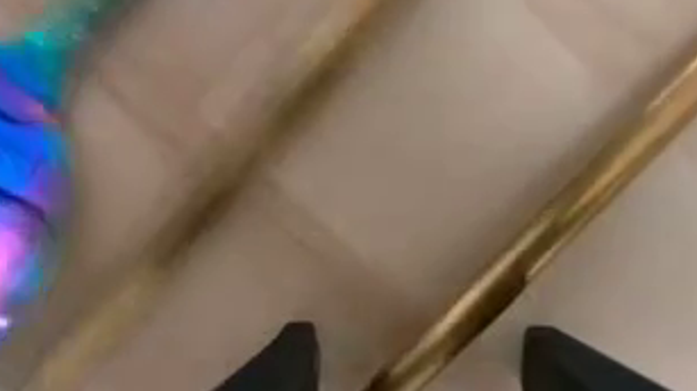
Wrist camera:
### Report the depth value at the spot at pixel (459, 276). Answer in a sentence.
That's 101 millimeters.

### Roughly how far is the spot at pixel (119, 298) from the spot at pixel (473, 126) in the actual scene? Tell me briefly.
Straight line: 53 millimeters.

### Give me the range from the camera to the spot at pixel (298, 323). Tell me briefly.
Maybe 102 millimeters.

